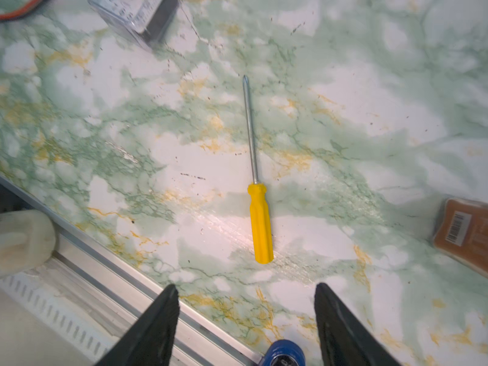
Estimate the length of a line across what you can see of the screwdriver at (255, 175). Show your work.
Physical size: about 16.5 cm
Edges: (244, 76), (265, 263)
Size in pixels = sqrt((265 - 244)^2 + (263 - 76)^2) = 188 px
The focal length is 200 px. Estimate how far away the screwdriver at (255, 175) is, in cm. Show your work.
Depth = focal length * physical size / size in pixels = 200 * 16.5 / 188 = 17.6 cm
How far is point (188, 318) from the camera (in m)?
0.221
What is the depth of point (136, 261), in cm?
22.9
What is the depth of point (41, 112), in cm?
23.9
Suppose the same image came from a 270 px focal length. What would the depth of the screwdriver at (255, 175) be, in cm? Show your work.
Depth = focal length * physical size / size in pixels = 270 * 16.5 / 188 = 23.7 cm
